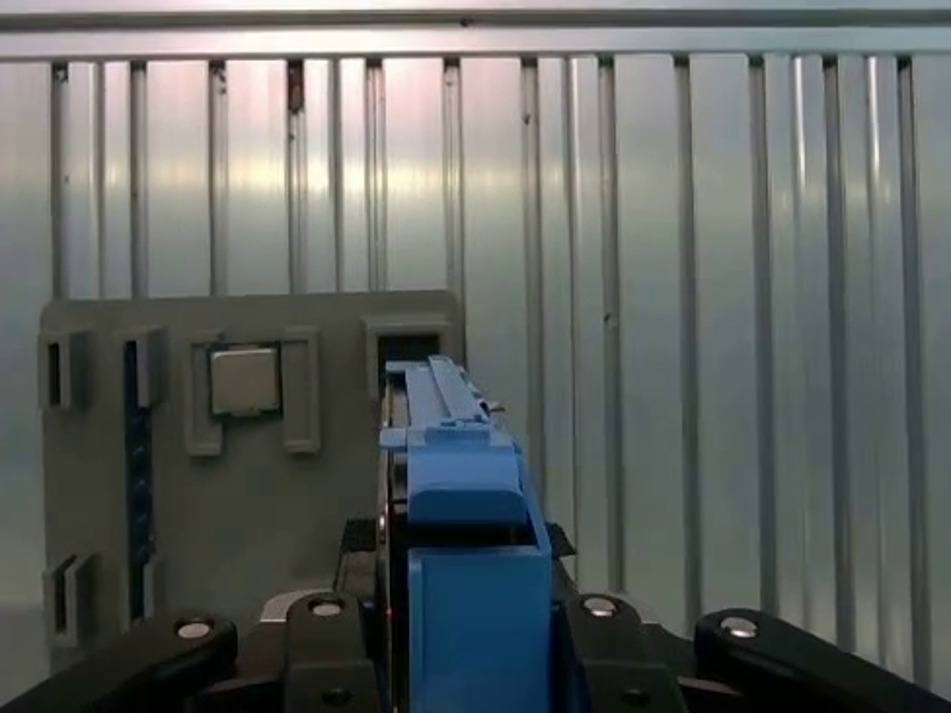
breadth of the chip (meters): 0.032
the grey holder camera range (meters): 0.379
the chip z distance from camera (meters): 0.372
